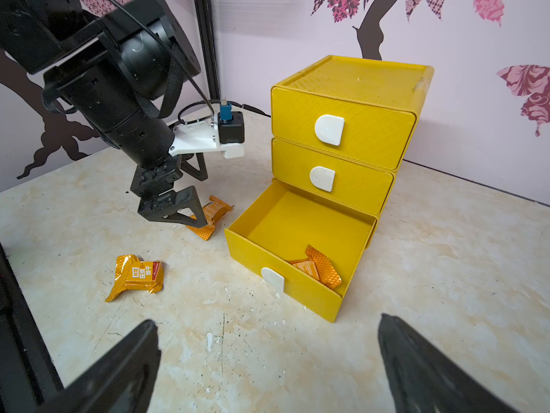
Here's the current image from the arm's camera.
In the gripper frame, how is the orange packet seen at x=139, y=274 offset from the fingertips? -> Measured from the fingertips in the gripper frame, the orange packet seen at x=139, y=274 lies 19.8 centimeters to the left, 16.0 centimeters down and 19.8 centimeters forward.
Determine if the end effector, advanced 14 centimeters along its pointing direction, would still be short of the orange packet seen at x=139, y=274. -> Yes
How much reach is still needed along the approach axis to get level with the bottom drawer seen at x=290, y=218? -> The bottom drawer seen at x=290, y=218: 32.6 centimeters.
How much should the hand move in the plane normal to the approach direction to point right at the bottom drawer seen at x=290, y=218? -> It's 3.6 centimeters to the right and 14.5 centimeters down.
